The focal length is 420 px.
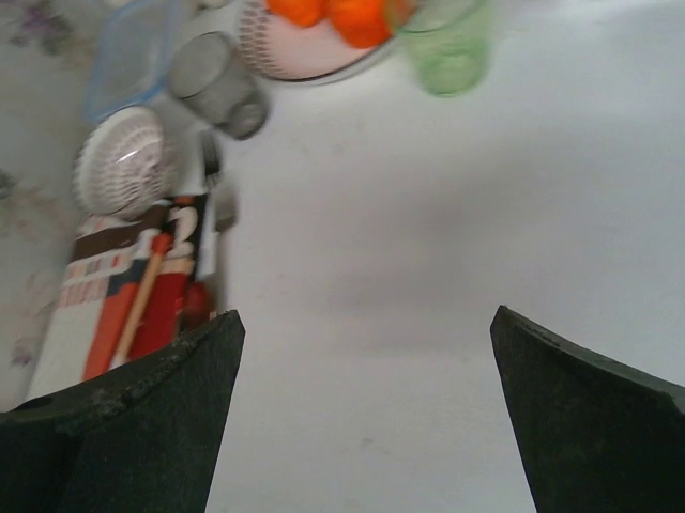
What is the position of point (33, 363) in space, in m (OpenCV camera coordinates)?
(-0.314, 0.107, 0.419)

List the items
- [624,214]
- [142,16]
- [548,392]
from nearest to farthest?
[548,392] → [624,214] → [142,16]

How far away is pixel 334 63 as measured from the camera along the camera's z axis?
1.290ft

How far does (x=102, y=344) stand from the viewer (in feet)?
1.17

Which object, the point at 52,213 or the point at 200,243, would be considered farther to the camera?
the point at 52,213

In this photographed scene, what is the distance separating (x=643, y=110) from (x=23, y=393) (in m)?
0.58

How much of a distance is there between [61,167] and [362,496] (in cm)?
47.1

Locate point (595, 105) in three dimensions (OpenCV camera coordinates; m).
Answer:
(0.174, -0.106, 0.287)

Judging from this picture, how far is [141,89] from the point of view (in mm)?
523

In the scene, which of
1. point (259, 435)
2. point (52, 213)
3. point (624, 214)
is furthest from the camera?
point (52, 213)

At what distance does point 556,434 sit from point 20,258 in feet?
1.65

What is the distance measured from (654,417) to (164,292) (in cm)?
36.1

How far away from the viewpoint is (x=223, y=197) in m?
0.40

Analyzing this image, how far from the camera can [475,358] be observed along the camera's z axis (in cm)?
26.3

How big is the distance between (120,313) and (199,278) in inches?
2.79

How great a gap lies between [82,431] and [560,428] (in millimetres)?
92

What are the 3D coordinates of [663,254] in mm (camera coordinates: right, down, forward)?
(186, -2, 241)

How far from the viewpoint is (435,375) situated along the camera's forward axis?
26.9 centimetres

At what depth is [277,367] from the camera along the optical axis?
0.32 metres

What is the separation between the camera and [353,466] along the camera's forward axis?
27.0 centimetres

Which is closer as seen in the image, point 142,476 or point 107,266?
point 142,476

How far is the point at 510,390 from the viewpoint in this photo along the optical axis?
0.12 metres

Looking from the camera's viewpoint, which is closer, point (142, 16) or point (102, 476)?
point (102, 476)
